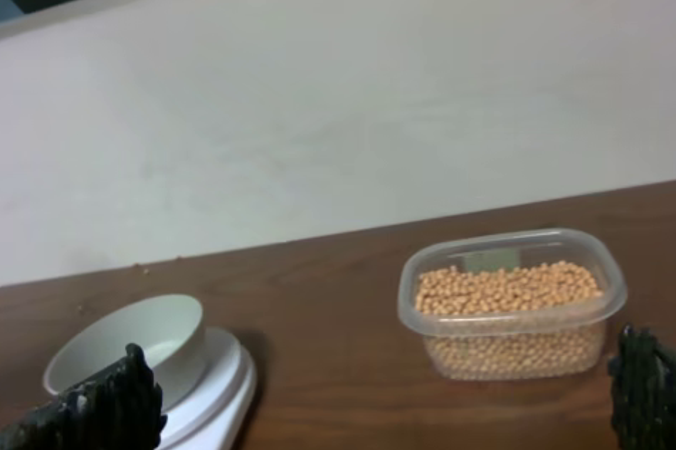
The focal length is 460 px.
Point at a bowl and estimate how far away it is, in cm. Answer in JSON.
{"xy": [157, 323], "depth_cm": 41.2}
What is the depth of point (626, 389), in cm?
8.7
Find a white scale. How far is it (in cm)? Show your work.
Pixel: (208, 415)
Edge pixels: (179, 401), (238, 427)
Apparent size = √((238 − 179)² + (427 − 401)²) = 64 px
Real size ≈ 4.8 cm
Distance = focal length × real size / apparent size = 460 × 4.8 / 64 = 34.5 cm
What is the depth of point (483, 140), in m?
0.59
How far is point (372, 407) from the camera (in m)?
0.35
